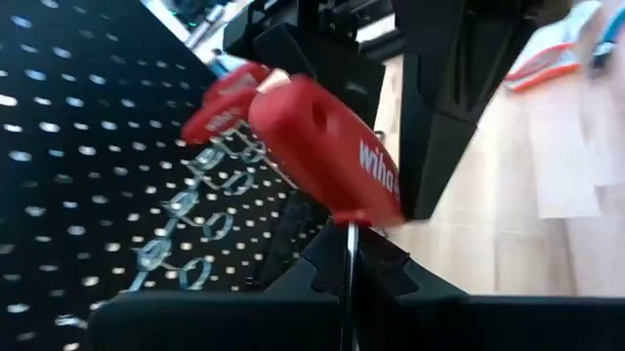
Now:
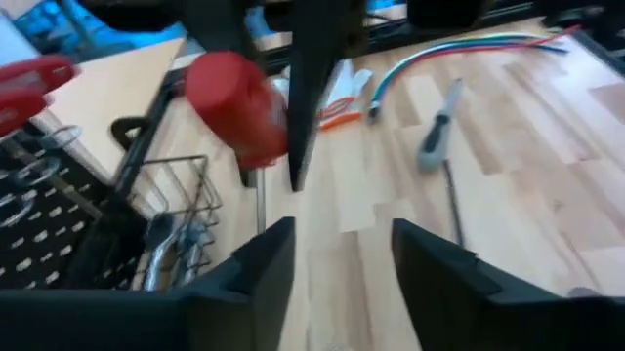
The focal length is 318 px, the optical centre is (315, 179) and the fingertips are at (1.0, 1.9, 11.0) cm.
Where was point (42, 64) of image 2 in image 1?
[252, 67]
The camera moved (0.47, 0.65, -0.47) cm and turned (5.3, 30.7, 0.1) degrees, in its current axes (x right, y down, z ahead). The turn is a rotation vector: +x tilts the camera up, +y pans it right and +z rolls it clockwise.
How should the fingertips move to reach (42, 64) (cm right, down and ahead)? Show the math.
In image 1: (252, 67)
Lens distortion: small
Without the rotation = (252, 67) rotated by (-5.3, -30.7, -0.1) degrees = (36, 71)
Parallax in y = 71 - 64 = 7 px, too small to triangulate
Estimated depth ~ 22.9 cm
Right of the camera ~ -20.0 cm
Down from the camera ~ -8.4 cm
Offset = (right, down, depth) - fingertips = (-20.0, -8.4, 22.9) - (1.0, 1.9, 11.0) = (-21.0, -10.3, 11.9) cm
If I closed now, would that point be between the fingertips? no
